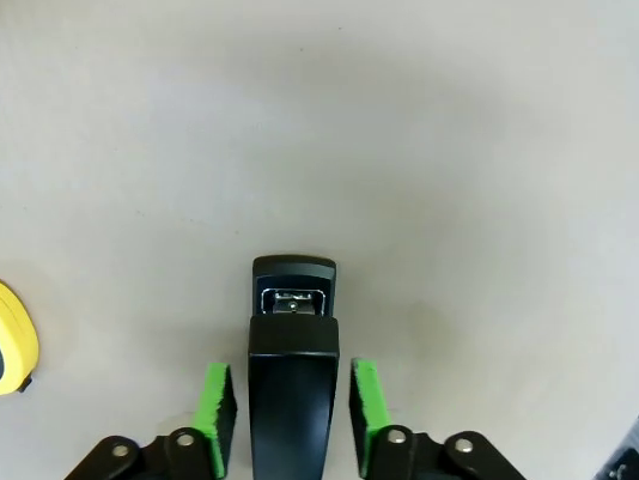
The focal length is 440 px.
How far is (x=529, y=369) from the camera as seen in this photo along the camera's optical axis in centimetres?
18.3

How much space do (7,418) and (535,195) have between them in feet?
1.020

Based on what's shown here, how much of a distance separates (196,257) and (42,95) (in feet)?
0.317

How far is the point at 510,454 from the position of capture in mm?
198

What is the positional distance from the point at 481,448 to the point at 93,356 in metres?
0.174

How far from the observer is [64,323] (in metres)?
0.182

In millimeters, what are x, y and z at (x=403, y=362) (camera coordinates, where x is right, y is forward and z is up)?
(37, 181, -52)

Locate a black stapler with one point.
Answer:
(293, 310)

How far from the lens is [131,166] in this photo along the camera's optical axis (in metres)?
0.158

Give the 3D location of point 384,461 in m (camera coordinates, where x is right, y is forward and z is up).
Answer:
(0.016, 0.094, -0.052)

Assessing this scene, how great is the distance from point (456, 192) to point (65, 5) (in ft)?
0.566

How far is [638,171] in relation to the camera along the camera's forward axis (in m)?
0.153

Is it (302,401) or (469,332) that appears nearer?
(302,401)

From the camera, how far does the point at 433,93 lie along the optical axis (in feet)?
0.487

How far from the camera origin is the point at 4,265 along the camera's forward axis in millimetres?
175

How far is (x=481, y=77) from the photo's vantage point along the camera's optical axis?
14.6cm

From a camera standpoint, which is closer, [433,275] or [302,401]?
[302,401]
